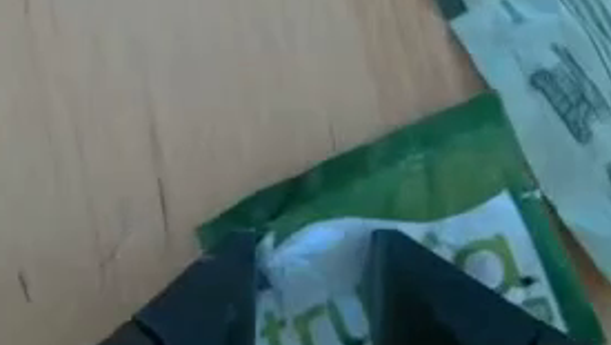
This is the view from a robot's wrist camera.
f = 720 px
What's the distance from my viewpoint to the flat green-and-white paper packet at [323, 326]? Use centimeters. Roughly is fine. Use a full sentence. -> The estimated depth of the flat green-and-white paper packet at [323, 326] from the camera is 11 centimeters.
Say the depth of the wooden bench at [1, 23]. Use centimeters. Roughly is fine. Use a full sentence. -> The distance from the camera to the wooden bench at [1, 23] is 11 centimeters.
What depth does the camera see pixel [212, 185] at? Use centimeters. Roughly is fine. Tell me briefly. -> The camera sees pixel [212, 185] at a depth of 11 centimeters.
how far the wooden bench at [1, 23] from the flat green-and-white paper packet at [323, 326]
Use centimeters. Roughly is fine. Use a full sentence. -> The actual distance between the wooden bench at [1, 23] and the flat green-and-white paper packet at [323, 326] is close to 7 centimeters.
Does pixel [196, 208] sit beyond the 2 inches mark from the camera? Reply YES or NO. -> YES.
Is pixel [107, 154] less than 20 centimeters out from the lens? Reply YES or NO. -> YES.
